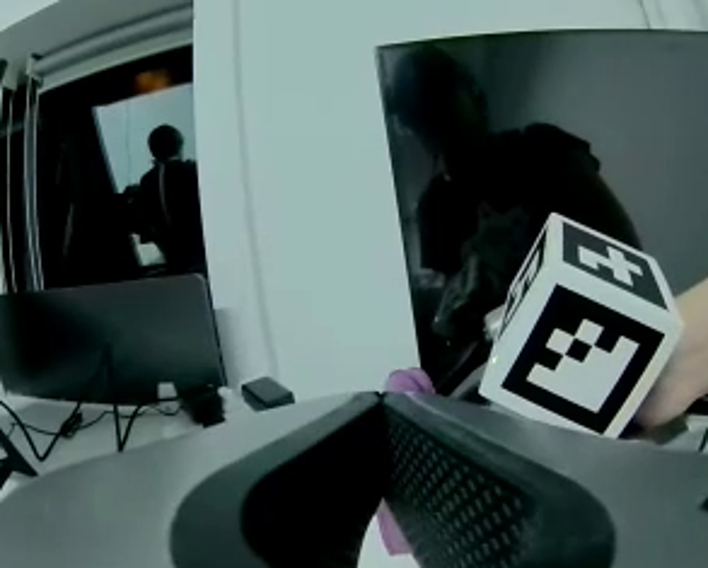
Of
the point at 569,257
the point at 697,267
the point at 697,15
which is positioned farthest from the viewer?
the point at 697,15

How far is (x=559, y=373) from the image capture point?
5.51 inches

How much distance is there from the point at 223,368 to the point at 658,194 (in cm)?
74.6

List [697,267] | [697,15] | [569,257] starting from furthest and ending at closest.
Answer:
[697,15], [697,267], [569,257]

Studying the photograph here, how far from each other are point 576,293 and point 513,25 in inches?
31.43

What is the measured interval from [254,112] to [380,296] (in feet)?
1.51

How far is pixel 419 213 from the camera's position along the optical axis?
0.31 meters

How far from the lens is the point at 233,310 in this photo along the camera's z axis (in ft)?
2.43

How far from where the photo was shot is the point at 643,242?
0.29 metres

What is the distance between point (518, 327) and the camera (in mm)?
145

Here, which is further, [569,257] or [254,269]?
[254,269]

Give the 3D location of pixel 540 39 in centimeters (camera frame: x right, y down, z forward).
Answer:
(18.7, -24.1, 28.6)

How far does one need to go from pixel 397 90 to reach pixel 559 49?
0.18 m

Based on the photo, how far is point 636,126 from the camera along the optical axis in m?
0.28

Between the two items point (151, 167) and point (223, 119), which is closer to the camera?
point (223, 119)

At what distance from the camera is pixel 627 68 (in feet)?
0.90

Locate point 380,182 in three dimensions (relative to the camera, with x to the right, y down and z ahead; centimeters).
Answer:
(5.1, -19.9, 69.9)

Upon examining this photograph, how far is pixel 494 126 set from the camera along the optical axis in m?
0.30

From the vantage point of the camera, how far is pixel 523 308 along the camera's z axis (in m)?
0.14

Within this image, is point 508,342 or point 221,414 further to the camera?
point 221,414

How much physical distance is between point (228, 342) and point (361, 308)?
0.28 metres

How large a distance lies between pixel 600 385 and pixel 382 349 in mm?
615

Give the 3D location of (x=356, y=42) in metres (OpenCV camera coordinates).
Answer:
(-0.003, -0.506, 0.664)
